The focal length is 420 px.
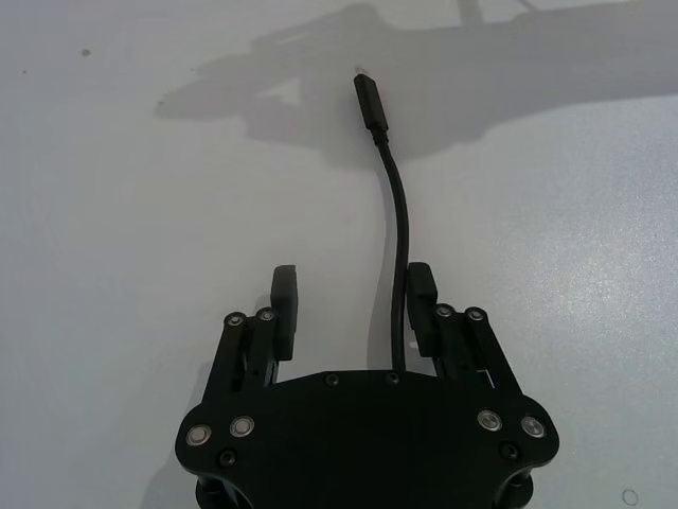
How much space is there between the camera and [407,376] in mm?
116

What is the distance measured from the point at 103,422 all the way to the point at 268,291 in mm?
94

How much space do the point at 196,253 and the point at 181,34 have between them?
0.454ft

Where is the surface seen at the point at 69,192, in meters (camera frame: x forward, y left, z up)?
(0.218, 0.142, 0.034)

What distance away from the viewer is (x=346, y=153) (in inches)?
8.40

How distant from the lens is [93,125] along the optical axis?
229 mm

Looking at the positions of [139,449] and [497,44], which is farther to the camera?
[497,44]

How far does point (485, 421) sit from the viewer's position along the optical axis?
104 mm

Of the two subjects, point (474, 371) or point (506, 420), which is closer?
point (506, 420)

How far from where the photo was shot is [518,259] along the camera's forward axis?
19.0cm

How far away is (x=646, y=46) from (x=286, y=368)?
251 millimetres

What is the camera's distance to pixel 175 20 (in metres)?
0.248

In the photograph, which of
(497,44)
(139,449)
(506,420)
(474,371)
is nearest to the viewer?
(506,420)

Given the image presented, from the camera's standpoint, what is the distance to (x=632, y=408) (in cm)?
16.7

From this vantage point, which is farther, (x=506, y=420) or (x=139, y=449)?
(x=139, y=449)

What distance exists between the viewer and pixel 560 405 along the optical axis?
169 millimetres

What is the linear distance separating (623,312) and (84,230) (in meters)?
0.258

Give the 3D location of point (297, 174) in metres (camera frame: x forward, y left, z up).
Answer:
(0.212, 0.021, 0.041)

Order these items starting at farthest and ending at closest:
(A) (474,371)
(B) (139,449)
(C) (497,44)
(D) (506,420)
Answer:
(C) (497,44) → (B) (139,449) → (A) (474,371) → (D) (506,420)

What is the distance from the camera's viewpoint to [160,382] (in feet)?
0.619

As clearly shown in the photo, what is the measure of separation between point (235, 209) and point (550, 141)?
0.528 feet

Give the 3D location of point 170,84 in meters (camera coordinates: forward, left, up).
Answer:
(0.234, 0.095, 0.097)

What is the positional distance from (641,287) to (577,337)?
0.038m
